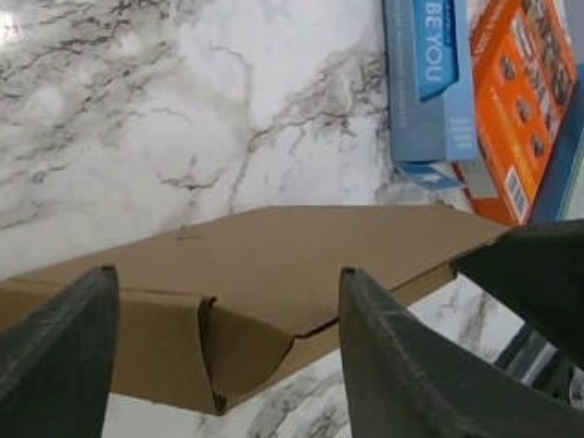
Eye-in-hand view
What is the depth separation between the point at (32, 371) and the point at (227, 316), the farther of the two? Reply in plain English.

Just about 7.0 centimeters.

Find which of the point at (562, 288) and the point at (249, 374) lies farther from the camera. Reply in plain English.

Farther: the point at (562, 288)

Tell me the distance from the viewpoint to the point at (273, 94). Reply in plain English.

Looks like 31.0 centimeters.

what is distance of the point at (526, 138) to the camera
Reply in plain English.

It's roughly 46.6 centimeters from the lens.

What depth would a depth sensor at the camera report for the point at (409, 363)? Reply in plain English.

Roughly 9.5 centimeters.

